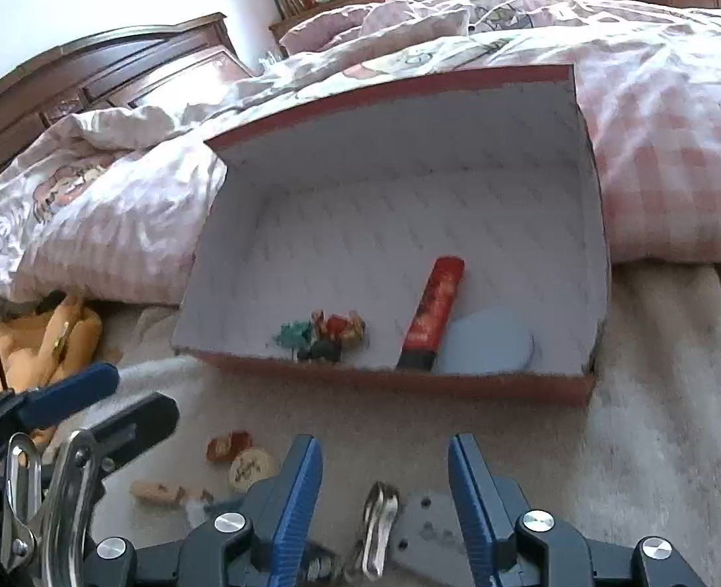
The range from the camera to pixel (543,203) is 24.7cm.
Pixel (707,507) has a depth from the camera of 11.4cm.
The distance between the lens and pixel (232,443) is 23.2cm.
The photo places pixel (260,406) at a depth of 26.8cm.
